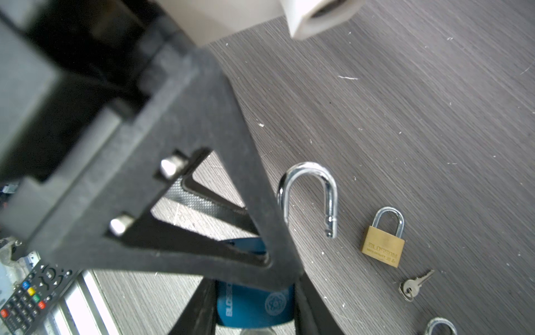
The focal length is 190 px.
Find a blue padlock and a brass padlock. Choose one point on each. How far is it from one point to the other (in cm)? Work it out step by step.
Blue padlock: pixel (249, 307), depth ≈ 7.5 cm
Brass padlock: pixel (381, 247), depth ≈ 18.7 cm
Gap in the image plane ≈ 13.0 cm
Depth gap = 18.7 - 7.5 = 11.2 cm
Total distance = √(gap in the image plane² + depth gap²) = √(13.0² + 11.2²) = 17.2 cm
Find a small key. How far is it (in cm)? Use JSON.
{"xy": [413, 284], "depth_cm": 18.6}
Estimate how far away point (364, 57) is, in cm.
22.8
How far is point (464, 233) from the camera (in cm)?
19.0
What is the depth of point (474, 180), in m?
0.20
